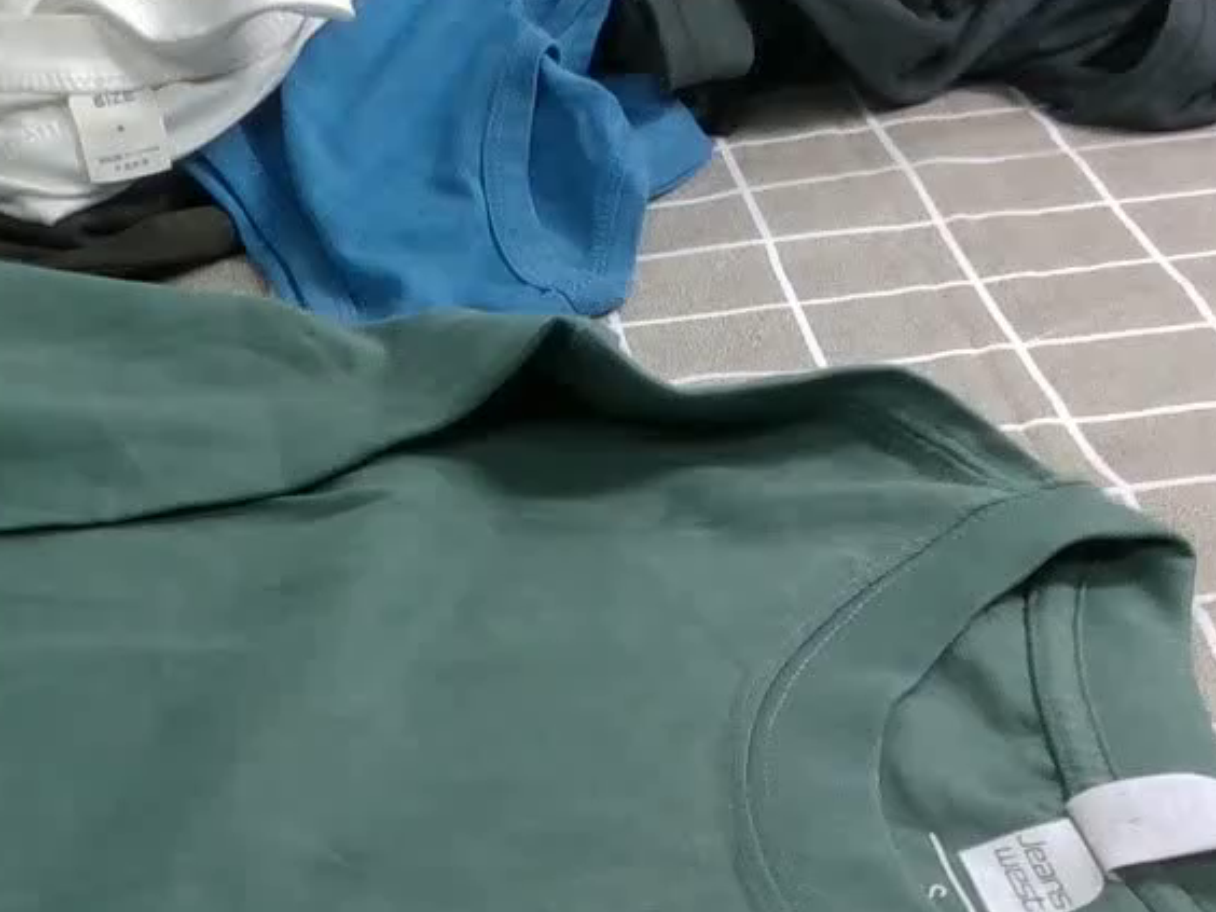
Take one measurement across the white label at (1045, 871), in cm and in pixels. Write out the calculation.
Physical span ≈ 2.2 cm
Edges: (978, 894), (1092, 856)
Span in the image = √((1092 − 978)² + (894 − 856)²) = 120 px
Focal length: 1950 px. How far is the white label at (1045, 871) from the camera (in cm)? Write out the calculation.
Depth = focal length × physical span / span in the image = 1950 × 2.2 / 120 = 35.8 cm
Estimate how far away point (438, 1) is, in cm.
60.4
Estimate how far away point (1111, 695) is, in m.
0.366
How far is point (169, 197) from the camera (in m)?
0.592
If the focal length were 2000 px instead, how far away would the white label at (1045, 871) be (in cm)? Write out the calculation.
Depth = focal length × physical span / span in the image = 2000 × 2.2 / 120 = 36.7 cm
